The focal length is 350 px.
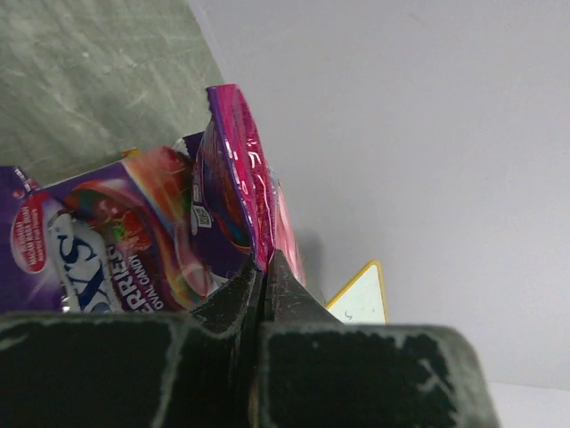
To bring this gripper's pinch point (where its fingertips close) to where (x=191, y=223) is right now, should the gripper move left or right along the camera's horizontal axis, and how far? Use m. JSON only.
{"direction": "left", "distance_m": 0.051}

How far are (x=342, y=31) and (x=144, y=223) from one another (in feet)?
0.917

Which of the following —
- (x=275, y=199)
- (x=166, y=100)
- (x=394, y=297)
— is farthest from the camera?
(x=394, y=297)

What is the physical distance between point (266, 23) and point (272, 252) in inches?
11.88

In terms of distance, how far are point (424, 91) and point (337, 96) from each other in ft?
0.306

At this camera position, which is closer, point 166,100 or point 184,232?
point 184,232

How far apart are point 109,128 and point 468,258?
1.761 ft

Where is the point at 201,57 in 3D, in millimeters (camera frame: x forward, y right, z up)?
(360, -85, 165)

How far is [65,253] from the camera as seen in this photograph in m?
0.152

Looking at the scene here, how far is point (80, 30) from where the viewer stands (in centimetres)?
22.9

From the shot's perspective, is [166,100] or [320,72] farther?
[320,72]

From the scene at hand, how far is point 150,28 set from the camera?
290 millimetres

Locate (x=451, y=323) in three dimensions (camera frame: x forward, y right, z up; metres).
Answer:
(0.713, 0.346, -0.220)

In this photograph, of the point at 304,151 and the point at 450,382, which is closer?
the point at 450,382

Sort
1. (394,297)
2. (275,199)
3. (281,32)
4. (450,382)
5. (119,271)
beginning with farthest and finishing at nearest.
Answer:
(394,297) → (281,32) → (119,271) → (275,199) → (450,382)

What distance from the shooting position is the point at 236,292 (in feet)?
0.317

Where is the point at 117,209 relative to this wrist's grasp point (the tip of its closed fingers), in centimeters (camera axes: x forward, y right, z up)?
(2.2, -8.4, 2.2)

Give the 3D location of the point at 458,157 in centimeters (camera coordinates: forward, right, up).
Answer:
(42.2, 21.2, 7.2)

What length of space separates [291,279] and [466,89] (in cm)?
34.9

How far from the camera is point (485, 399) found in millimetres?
31

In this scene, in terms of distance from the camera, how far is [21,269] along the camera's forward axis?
14.0 centimetres

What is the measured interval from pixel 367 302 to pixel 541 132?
30.3 cm

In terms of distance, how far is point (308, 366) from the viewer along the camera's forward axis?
0.032 m

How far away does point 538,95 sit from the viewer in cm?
34.9

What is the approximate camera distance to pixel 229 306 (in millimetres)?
86

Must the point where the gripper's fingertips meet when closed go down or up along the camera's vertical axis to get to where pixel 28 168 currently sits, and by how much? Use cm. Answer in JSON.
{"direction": "up", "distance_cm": 4.5}

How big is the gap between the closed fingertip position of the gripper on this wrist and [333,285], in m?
0.577
